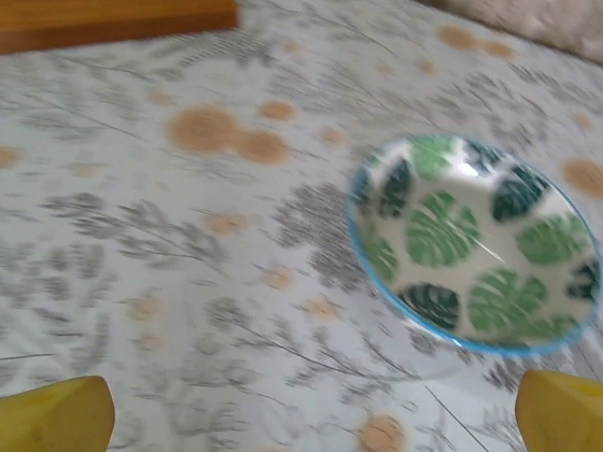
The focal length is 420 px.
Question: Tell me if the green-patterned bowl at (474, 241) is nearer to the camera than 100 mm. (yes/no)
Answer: No.

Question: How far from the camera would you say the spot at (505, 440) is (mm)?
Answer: 193 mm.

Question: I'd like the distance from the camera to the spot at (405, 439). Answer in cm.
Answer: 18.8 cm.

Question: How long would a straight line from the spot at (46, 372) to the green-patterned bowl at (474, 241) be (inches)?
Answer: 8.9 in.

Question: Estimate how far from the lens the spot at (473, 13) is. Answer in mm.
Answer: 430 mm.

